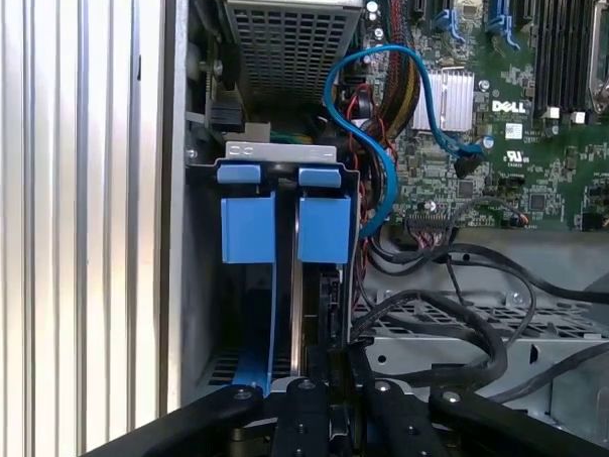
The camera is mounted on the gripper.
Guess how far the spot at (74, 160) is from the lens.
about 11.8 inches
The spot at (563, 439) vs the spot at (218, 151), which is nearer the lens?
the spot at (563, 439)
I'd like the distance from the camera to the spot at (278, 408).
about 4.1 inches
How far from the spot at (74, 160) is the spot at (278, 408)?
about 10.8 inches
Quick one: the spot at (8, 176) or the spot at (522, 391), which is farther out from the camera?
the spot at (8, 176)
